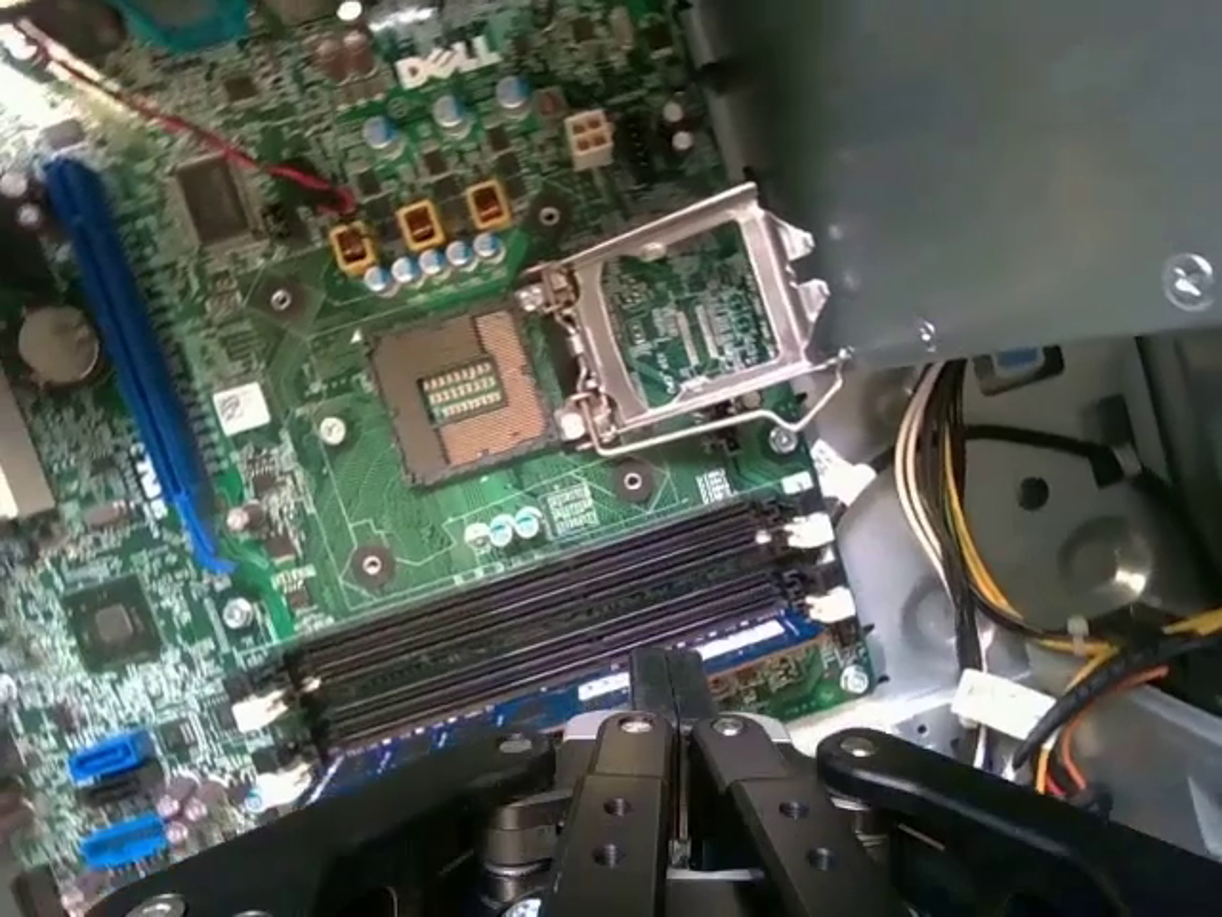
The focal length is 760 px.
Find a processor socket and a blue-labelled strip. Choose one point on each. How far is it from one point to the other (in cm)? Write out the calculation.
Processor socket: pixel (464, 392), depth: about 20.3 cm
Blue-labelled strip: pixel (749, 642), depth: about 18.6 cm
Offset across the image: about 9.7 cm
Depth offset = 20.3 - 18.6 = 1.7 cm
Straight-line distance = sqrt(offset across the image^2 + depth offset^2) = sqrt(9.7^2 + 1.7^2) = 9.8 cm
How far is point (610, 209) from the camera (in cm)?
20.1
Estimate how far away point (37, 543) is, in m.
0.20
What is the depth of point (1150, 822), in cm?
18.6
